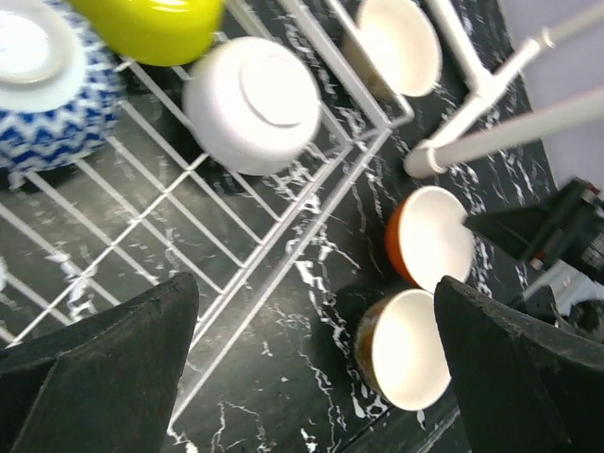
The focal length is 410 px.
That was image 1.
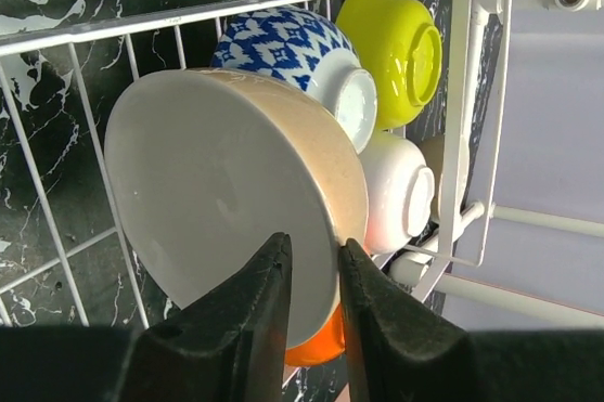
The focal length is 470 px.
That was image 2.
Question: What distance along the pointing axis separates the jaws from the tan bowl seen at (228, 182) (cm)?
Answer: Approximately 3.2 cm.

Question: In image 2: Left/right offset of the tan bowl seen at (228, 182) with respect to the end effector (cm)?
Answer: Left 3.2 cm.

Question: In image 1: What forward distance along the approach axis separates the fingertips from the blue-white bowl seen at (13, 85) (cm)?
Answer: Approximately 10.9 cm.

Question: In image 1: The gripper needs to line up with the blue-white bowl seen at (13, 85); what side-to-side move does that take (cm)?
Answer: Left 15.6 cm.

